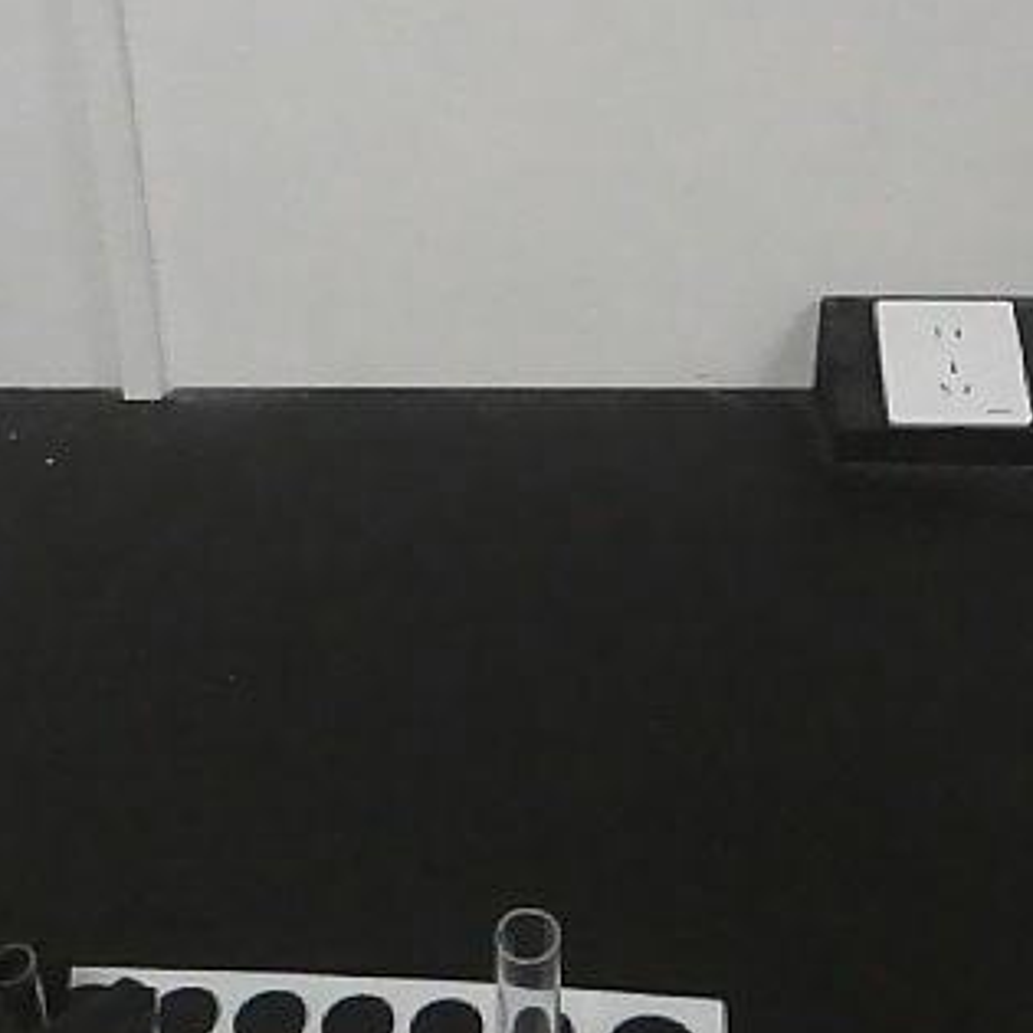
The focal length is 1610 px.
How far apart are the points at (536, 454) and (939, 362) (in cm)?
25.0
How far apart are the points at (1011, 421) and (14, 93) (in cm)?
62.9
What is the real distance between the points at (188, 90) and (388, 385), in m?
0.230
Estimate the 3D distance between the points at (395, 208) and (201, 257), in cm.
12.7
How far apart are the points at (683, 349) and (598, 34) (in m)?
0.215
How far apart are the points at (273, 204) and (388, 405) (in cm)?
14.6
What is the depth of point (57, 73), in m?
0.966
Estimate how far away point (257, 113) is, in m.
0.972
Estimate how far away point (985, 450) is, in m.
0.959
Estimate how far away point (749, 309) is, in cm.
102.8
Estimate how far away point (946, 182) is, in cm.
98.8
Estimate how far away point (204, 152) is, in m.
0.983
